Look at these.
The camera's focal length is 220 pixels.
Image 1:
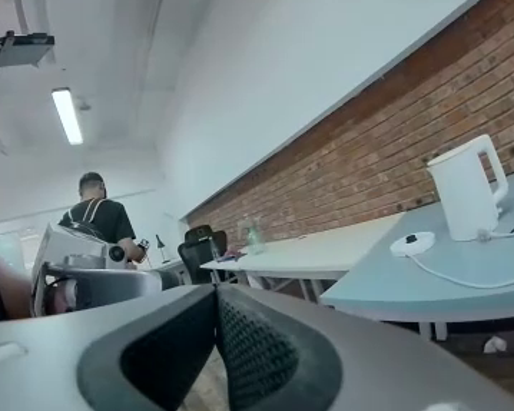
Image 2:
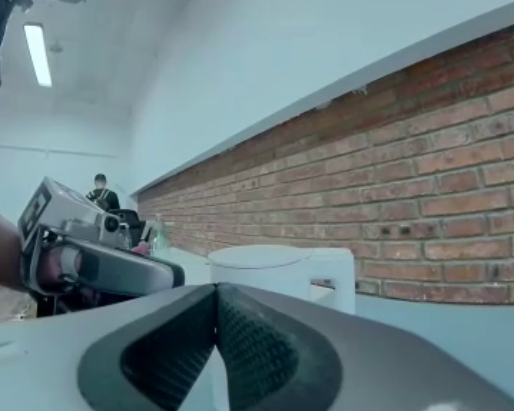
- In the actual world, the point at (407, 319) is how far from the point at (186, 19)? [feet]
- ~8.0 ft.
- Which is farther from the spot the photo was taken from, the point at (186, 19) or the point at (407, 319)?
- The point at (186, 19).
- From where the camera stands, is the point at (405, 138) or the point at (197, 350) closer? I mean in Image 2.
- The point at (197, 350).
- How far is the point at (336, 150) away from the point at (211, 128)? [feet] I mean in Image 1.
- ~4.4 ft.
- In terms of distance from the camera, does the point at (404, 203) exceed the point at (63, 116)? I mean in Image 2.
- Nope.
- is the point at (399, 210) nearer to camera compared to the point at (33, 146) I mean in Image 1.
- Yep.
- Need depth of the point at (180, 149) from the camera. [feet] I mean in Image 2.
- ~4.8 ft.
